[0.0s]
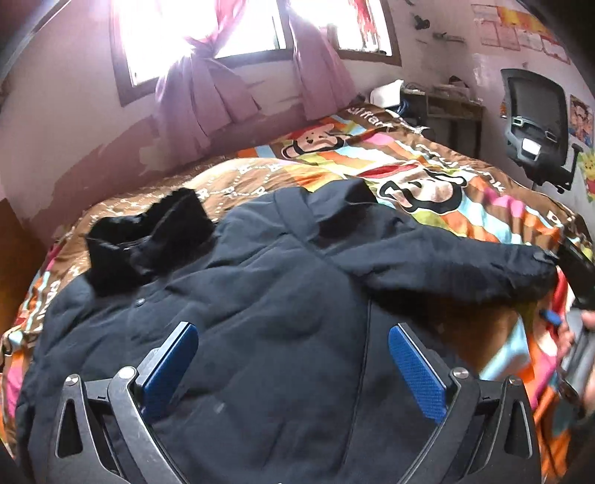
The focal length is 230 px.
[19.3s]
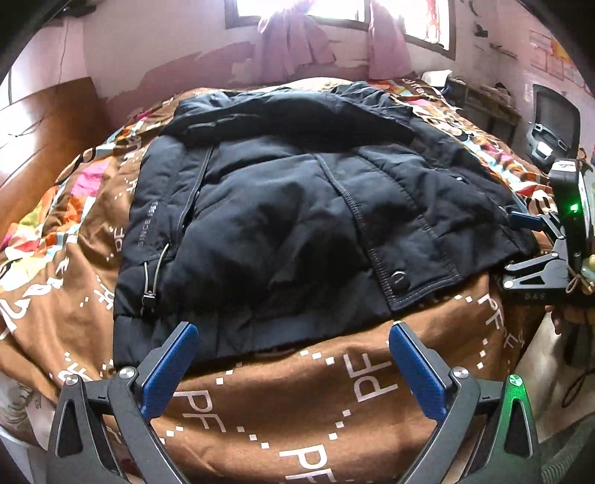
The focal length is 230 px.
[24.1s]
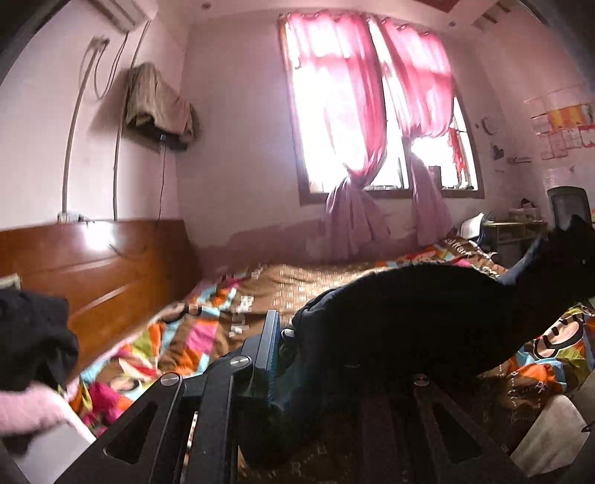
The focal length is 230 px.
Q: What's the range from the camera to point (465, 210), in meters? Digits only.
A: 1.561
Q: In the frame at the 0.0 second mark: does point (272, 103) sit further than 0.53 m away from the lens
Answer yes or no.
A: Yes
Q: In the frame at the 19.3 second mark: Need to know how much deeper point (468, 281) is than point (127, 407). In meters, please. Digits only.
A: 0.085
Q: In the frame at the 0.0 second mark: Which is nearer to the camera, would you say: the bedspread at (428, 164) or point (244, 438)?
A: point (244, 438)
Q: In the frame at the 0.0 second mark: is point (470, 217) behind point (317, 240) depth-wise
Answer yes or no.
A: Yes
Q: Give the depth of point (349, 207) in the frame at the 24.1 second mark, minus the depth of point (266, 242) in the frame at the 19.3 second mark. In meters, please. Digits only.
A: 1.355
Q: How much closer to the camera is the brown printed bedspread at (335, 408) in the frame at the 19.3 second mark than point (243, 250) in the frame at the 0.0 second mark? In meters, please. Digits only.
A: 0.156
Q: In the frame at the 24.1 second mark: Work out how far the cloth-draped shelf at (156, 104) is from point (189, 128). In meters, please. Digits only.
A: 0.468
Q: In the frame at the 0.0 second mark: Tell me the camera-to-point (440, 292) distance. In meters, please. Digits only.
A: 0.163
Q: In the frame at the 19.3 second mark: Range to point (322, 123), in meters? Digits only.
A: 0.260
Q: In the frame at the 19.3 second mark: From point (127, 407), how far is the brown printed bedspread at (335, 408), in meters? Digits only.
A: 0.108
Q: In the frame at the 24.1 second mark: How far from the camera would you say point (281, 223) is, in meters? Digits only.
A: 1.610
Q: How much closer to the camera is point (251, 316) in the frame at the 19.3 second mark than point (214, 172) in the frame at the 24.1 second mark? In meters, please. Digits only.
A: 1.403
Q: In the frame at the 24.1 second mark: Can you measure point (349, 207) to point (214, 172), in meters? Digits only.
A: 1.011
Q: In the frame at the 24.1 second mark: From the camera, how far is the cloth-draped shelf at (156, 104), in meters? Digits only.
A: 0.902
